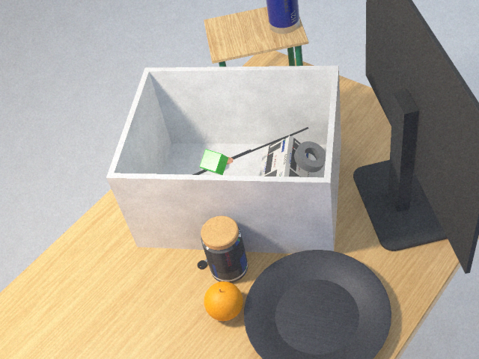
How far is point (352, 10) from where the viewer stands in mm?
3000

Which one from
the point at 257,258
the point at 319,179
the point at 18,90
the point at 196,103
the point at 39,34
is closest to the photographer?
the point at 319,179

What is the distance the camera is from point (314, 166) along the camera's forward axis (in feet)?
4.325

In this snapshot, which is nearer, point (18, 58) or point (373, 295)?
point (373, 295)

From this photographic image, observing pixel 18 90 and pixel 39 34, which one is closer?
pixel 18 90

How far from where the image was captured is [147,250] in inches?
53.08

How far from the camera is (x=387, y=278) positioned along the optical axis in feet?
4.036

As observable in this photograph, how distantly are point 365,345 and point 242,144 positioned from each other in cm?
55.4

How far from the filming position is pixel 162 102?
1.436 metres

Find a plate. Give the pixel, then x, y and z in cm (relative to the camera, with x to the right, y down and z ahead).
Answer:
(317, 308), at (14.2, 23.5, 120.5)

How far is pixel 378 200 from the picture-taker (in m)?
1.338

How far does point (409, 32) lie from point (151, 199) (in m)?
0.538

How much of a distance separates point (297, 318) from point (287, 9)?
0.603m

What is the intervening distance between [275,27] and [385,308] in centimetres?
60.2

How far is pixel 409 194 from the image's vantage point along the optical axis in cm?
127.8

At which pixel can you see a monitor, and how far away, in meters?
[420, 137], 1.137 meters

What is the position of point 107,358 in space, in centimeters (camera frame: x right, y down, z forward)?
(-24.0, 32.6, 120.3)

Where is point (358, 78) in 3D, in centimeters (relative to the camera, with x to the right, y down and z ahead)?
(48.8, -41.4, 270.5)

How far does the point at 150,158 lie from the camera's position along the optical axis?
1.390 m
